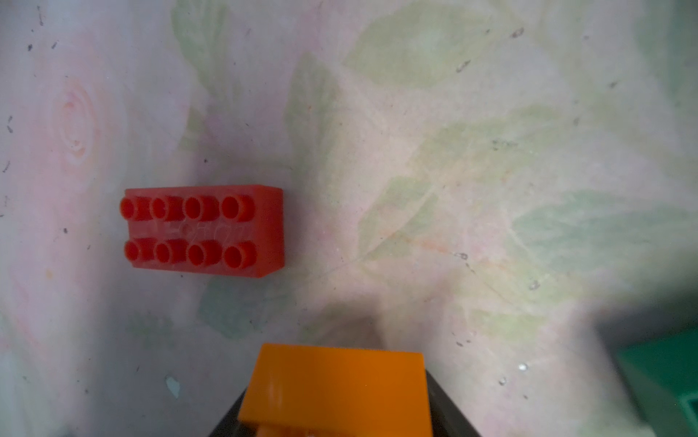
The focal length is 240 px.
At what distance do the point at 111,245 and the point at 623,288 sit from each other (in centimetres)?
21.5

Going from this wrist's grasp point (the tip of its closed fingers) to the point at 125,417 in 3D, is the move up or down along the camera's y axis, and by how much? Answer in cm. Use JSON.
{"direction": "down", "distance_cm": 4.9}

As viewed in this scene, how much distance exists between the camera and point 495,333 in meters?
0.085

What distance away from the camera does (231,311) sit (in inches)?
4.46

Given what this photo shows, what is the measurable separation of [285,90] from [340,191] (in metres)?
0.043

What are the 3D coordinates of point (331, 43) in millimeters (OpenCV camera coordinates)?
(-4, -65, 89)

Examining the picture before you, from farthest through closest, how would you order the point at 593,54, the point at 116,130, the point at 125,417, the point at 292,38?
the point at 125,417
the point at 116,130
the point at 292,38
the point at 593,54

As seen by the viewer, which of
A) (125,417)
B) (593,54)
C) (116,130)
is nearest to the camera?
(593,54)

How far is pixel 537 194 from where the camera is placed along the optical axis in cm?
7.8

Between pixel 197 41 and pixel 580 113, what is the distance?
14.1 centimetres

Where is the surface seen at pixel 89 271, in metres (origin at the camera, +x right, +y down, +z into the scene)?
(-0.140, 0.019, 0.136)

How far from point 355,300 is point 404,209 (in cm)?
3.8

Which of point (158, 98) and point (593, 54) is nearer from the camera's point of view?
point (593, 54)

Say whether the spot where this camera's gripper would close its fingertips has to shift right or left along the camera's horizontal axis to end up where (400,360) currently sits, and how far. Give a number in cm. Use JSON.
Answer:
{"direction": "right", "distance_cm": 1.6}

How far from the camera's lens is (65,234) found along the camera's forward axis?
138mm

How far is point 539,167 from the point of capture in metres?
0.077

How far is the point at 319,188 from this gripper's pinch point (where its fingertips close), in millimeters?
68

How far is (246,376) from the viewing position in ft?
0.377

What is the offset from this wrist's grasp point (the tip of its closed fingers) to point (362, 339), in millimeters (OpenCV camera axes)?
(8, -11, 3)

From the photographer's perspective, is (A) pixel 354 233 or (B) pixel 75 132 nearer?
(A) pixel 354 233

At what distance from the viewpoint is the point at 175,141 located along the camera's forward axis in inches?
4.38

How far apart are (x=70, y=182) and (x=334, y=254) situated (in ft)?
0.495

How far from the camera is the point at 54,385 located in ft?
0.514

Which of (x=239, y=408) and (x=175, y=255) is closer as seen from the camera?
(x=239, y=408)

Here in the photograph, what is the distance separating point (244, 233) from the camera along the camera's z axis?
87 mm

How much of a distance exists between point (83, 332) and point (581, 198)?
244 millimetres

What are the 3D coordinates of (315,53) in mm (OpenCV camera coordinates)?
(-10, -63, 91)
